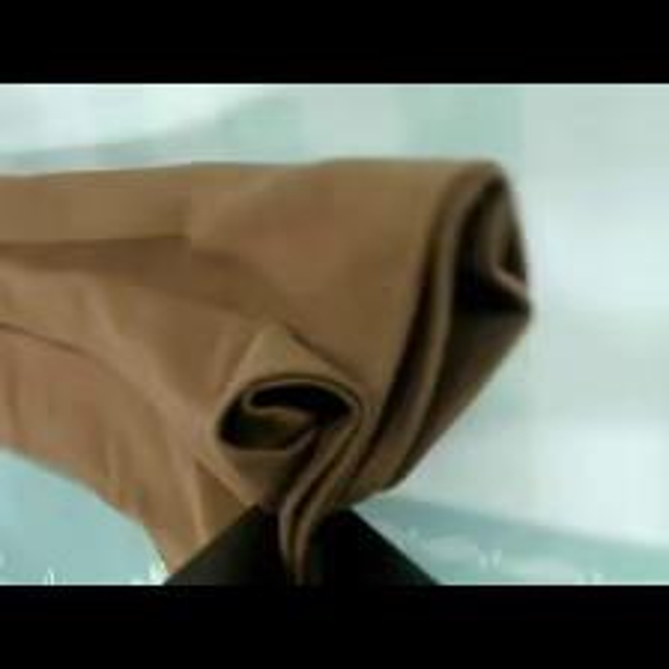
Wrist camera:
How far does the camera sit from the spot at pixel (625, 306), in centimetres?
20.5 centimetres from the camera.
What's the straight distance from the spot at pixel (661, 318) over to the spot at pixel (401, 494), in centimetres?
~12.3 centimetres
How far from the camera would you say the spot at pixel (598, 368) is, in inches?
Estimated at 8.6 inches.
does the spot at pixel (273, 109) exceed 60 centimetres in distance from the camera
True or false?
False.
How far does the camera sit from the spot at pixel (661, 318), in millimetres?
The camera is 201 millimetres from the spot at pixel (661, 318).
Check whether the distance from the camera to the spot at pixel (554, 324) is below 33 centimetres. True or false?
True.
